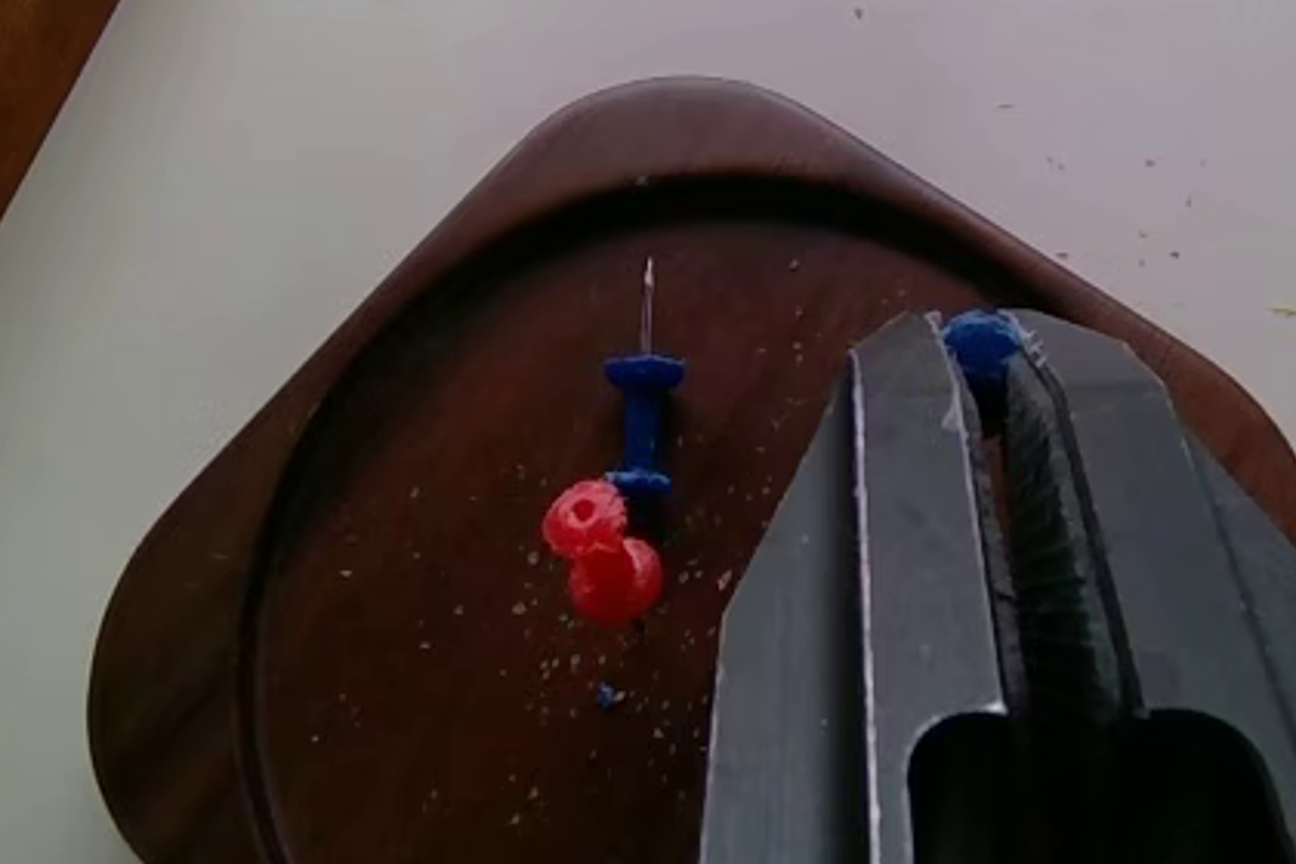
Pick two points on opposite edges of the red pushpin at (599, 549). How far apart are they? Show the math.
Actual size ~ 1.3 cm
Opposite edges: (568, 487), (633, 617)
Apparent size = sqrt((633 - 568)**2 + (617 - 487)**2) = 145 px
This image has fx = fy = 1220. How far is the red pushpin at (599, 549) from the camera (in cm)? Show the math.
Distance = focal length * actual size / apparent size = 1220 * 1.3 / 145 = 10.9 cm
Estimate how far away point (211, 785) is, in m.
0.108
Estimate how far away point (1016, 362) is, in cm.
8.4
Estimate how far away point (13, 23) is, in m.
0.145
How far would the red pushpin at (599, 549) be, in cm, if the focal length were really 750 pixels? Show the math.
Distance = focal length * actual size / apparent size = 750 * 1.3 / 145 = 6.7 cm
